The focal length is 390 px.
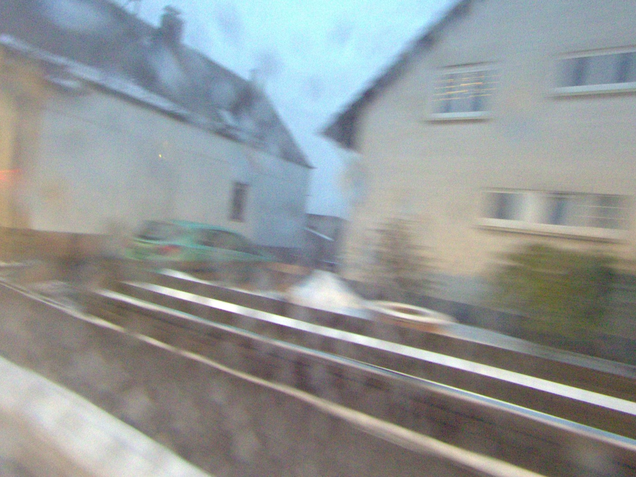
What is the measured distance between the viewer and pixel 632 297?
284 inches

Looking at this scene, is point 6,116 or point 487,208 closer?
point 487,208

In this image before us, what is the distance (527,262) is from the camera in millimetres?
6185

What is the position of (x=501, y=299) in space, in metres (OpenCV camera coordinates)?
(2.92, 0.93, 6.28)

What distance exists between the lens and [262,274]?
8775mm

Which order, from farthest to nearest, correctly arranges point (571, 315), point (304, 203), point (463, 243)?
point (304, 203)
point (463, 243)
point (571, 315)

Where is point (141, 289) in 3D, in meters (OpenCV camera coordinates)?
(-2.77, 0.78, 6.10)

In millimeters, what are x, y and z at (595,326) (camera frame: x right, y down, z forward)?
(3826, 1179, 5448)

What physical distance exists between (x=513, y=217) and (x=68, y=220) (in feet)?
35.7

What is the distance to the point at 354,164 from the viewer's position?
10483 mm

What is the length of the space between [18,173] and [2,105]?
212cm

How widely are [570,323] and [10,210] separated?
1167cm

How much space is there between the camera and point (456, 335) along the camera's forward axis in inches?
269

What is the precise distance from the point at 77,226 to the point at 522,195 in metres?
11.0

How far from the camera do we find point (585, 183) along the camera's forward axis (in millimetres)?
7682

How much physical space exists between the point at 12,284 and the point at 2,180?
4027mm

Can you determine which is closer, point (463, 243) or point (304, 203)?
point (463, 243)

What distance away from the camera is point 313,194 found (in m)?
18.8

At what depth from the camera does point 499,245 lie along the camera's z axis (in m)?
8.44

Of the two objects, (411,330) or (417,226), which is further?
(417,226)

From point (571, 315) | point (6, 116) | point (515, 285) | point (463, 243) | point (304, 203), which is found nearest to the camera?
point (571, 315)

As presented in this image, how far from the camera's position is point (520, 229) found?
27.0 feet

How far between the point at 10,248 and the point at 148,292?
21.5 feet
